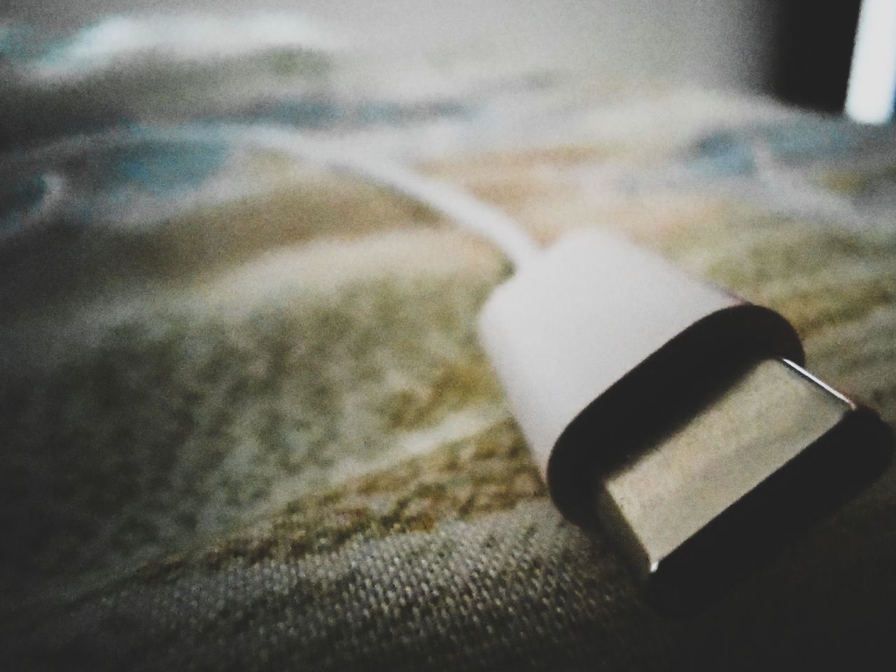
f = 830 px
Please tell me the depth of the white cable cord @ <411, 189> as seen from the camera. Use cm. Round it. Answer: 8 cm
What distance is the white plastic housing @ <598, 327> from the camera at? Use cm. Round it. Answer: 4 cm
